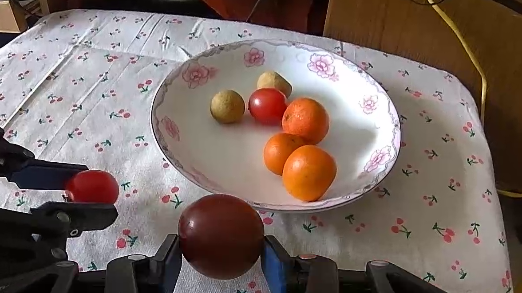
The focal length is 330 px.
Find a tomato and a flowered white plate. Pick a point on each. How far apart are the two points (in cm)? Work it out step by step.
Tomato: pixel (267, 103), depth ≈ 24.1 cm
Flowered white plate: pixel (221, 157), depth ≈ 23.6 cm
Difference across the image ≈ 5.3 cm
Depth difference = 24.1 − 23.6 = 0.5 cm
Total distance = √(difference across the image² + depth difference²) = √(5.3² + 0.5²) = 5.3 cm
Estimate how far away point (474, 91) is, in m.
0.295
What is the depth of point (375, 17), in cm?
30.3
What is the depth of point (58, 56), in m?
0.338
